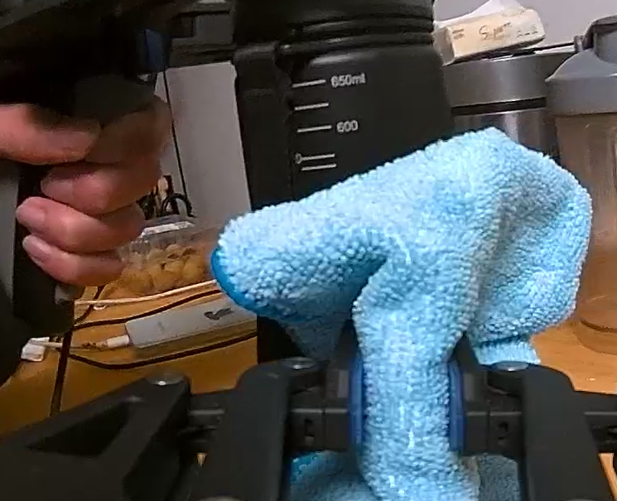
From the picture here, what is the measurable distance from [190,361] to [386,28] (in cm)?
34.4

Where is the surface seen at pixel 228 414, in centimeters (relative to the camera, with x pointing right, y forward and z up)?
(-1.1, 8.2, -2.2)

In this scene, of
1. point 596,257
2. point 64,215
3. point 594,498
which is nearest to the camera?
point 594,498

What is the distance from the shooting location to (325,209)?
0.106 metres

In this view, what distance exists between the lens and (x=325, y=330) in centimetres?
11.4

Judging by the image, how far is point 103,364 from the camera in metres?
0.470

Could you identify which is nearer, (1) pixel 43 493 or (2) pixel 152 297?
(1) pixel 43 493

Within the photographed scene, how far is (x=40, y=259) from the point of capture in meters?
0.232

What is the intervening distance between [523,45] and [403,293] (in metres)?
0.645

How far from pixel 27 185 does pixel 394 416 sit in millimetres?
191

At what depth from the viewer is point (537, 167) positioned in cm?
11.2

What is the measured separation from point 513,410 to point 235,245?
0.176 ft

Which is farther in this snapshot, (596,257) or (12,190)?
(596,257)

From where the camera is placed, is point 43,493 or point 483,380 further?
point 483,380

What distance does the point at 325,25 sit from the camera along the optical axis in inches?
6.76

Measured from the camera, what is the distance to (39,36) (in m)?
0.177

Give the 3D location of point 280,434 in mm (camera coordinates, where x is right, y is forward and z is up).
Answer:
(-4, 77, -24)

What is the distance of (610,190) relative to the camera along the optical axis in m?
0.336

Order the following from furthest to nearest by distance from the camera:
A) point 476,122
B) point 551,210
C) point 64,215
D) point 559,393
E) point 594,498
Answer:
1. point 476,122
2. point 64,215
3. point 551,210
4. point 559,393
5. point 594,498

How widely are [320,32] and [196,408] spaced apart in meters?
0.120

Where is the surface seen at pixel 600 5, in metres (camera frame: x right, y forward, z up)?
(0.497, 0.913, 0.419)

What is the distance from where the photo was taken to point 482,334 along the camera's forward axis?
0.382 ft

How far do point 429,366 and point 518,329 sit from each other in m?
0.026
